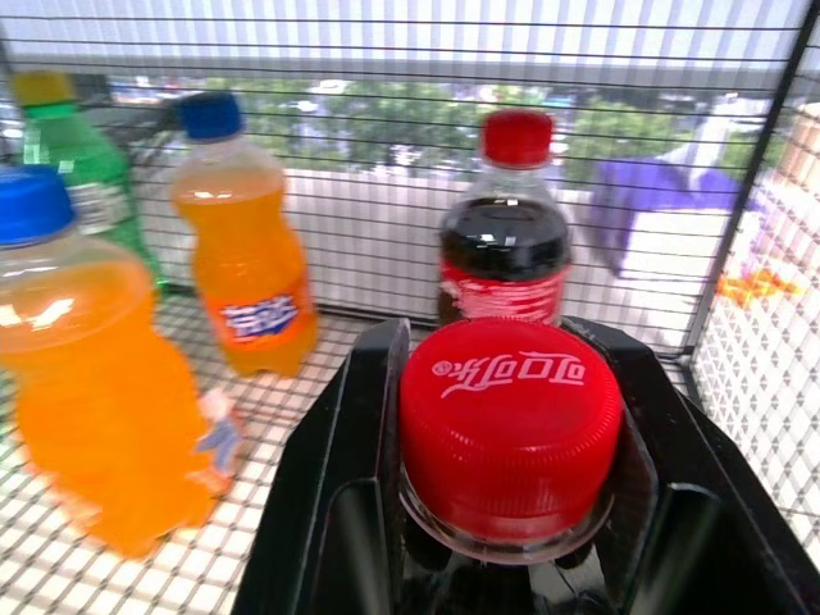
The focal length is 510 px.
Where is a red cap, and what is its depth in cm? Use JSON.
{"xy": [510, 422], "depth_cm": 6.4}
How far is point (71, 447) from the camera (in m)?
0.183
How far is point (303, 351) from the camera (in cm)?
33.4
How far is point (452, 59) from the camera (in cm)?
30.3
